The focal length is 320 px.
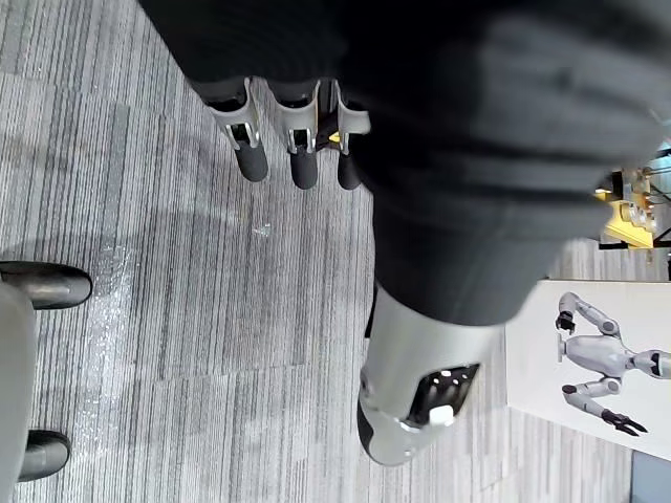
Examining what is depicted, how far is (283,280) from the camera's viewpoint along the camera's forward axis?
0.69 metres

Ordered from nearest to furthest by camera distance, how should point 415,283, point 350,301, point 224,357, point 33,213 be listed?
point 415,283 → point 33,213 → point 224,357 → point 350,301

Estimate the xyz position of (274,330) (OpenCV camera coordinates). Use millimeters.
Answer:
(-154, 148, 673)

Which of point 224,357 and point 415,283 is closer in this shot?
point 415,283

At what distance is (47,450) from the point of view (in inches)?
18.70

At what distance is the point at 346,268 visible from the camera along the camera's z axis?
78.1cm

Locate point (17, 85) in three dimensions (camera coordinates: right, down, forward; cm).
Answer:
(-50.7, -27.1, 47.2)

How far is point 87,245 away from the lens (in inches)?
20.18

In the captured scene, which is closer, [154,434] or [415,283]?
[415,283]

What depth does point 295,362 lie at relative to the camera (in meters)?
0.70

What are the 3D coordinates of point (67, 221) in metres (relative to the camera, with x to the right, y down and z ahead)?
(-0.446, -0.063, 0.502)

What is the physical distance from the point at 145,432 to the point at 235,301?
0.27m

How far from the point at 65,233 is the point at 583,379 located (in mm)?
1252

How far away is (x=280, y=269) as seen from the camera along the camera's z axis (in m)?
0.68

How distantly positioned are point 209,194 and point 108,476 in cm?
51.2

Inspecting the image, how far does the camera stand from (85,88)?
0.52m

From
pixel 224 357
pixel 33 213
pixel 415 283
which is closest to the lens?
pixel 415 283

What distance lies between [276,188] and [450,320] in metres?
0.67

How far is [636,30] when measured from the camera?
0.136 ft

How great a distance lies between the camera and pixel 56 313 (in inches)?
19.64

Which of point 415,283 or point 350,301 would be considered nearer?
point 415,283

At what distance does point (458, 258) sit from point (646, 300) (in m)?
1.05

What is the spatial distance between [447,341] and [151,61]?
731 mm
